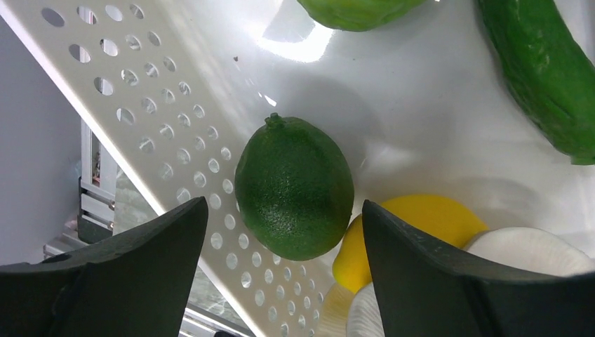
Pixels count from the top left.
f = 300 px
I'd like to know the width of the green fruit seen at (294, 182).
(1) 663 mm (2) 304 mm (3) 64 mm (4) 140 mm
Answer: 3
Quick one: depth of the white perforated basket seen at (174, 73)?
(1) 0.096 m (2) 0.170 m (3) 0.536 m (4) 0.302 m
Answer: 2
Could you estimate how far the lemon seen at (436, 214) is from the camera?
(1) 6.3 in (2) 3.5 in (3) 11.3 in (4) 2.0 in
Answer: 1
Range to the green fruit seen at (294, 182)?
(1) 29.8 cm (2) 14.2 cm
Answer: 2
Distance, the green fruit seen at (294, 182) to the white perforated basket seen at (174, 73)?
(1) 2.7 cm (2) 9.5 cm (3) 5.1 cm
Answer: 2
